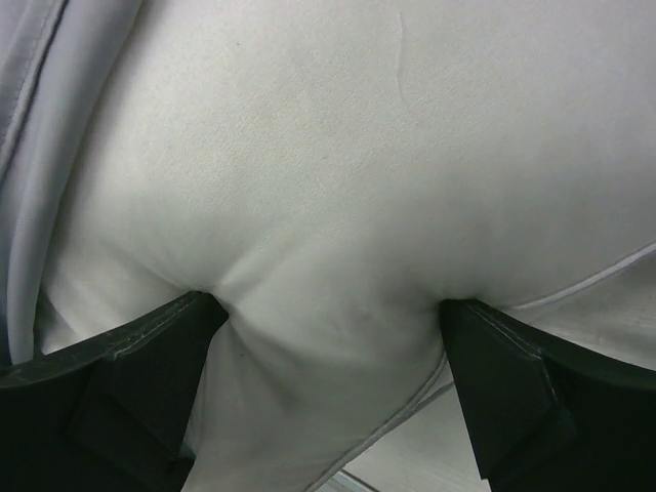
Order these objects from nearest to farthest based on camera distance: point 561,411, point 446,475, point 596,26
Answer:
point 561,411, point 596,26, point 446,475

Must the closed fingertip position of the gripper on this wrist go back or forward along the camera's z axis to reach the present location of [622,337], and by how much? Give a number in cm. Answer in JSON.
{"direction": "forward", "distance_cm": 4.0}

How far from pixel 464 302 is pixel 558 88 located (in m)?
0.066

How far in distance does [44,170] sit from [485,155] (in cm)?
13.9

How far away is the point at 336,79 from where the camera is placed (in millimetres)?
116

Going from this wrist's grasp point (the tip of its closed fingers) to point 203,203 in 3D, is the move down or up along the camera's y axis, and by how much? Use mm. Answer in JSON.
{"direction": "up", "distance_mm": 32}

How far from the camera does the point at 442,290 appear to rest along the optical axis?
0.129 metres

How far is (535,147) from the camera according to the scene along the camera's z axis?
0.112m

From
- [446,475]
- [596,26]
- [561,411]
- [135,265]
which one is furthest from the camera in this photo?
[446,475]

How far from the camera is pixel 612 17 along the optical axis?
10.3 centimetres

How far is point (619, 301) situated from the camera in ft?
0.623

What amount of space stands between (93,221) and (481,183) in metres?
0.127

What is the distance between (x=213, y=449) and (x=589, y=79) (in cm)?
16.6

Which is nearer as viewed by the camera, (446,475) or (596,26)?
(596,26)

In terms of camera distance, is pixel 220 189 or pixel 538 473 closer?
pixel 538 473

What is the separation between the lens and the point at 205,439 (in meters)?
0.142

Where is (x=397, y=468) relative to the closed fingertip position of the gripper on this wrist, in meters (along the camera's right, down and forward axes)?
(0.052, 0.134, 0.124)

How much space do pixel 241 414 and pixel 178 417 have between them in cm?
3.2

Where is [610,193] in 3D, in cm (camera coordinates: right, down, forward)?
(8.2, -1.5, 11.6)

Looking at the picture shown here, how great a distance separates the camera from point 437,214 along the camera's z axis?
0.387 feet

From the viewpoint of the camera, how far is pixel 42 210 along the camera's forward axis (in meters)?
0.137

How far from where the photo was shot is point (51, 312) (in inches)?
5.94

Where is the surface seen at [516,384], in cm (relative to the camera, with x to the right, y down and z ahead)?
(4.2, 3.1, 8.9)

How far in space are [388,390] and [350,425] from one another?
0.069 feet

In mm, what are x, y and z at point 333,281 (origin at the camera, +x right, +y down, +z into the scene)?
(2, 11, 125)

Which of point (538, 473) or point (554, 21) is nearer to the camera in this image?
point (538, 473)

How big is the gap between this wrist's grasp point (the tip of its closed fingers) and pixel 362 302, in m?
0.027
